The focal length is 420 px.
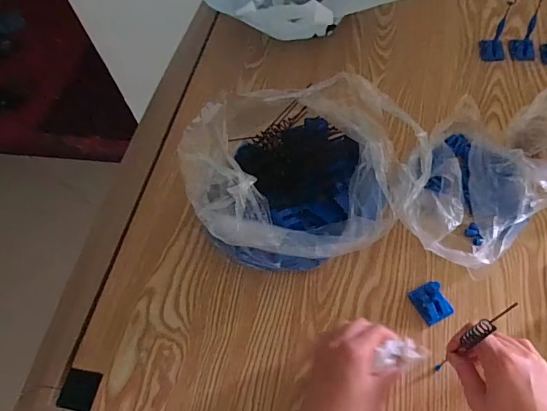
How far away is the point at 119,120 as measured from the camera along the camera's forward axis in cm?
172.4

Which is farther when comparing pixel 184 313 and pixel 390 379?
pixel 184 313

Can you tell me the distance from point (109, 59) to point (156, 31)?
0.632 ft

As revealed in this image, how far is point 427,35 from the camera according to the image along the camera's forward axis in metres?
0.721

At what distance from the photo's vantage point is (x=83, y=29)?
136.3 cm

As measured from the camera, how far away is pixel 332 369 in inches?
14.31

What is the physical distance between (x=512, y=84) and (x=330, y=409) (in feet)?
1.840

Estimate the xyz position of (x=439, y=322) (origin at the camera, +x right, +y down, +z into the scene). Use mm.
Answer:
(188, 133, 450)

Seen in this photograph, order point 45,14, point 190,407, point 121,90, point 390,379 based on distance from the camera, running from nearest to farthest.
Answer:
point 390,379, point 190,407, point 45,14, point 121,90

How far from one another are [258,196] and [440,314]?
245 millimetres

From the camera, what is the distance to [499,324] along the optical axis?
0.440m

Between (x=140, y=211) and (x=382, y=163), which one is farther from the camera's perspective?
(x=140, y=211)

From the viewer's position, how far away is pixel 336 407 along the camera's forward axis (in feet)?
1.132

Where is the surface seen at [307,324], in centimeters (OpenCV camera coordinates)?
(4.0, 13.9, 47.1)

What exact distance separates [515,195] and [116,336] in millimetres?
521

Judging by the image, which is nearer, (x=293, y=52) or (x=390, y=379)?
(x=390, y=379)

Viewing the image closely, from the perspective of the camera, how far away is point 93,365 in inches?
19.15

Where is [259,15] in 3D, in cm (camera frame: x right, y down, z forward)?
(-1.9, -28.8, 66.3)

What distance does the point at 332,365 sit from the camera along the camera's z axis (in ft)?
1.199

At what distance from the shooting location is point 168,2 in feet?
4.777

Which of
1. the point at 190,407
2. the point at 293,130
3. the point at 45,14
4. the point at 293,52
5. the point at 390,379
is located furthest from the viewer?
the point at 45,14

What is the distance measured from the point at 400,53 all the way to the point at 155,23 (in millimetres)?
1036

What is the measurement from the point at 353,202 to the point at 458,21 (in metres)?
0.453
